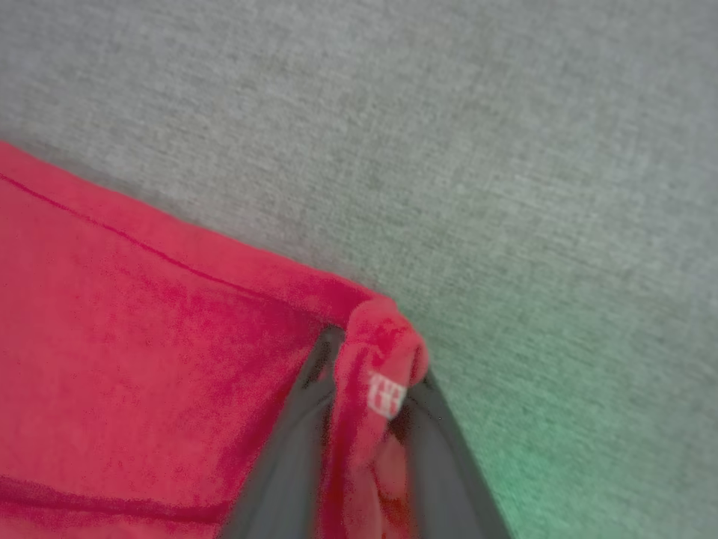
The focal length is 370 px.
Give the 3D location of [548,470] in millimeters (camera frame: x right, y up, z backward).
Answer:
(48, -51, -92)

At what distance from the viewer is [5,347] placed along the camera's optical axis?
0.293ft

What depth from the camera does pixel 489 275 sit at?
9.2 cm

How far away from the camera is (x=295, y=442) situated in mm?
62

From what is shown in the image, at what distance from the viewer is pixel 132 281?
3.48 inches

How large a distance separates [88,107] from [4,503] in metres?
0.109

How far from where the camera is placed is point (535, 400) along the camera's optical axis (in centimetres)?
9.2

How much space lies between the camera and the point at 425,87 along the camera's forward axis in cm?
9.3

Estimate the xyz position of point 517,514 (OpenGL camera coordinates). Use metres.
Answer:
(0.041, -0.063, -0.093)

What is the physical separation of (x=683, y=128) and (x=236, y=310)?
0.120m

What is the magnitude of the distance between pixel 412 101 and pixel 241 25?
0.049 metres

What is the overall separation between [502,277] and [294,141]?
6.3 centimetres

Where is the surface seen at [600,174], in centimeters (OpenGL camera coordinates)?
(6.0, 2.4, -9.1)

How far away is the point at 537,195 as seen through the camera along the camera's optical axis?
9.2cm

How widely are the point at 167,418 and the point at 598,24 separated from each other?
147mm

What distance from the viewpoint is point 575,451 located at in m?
0.092

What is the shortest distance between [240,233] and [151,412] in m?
0.049

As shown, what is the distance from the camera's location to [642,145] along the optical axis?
91 millimetres
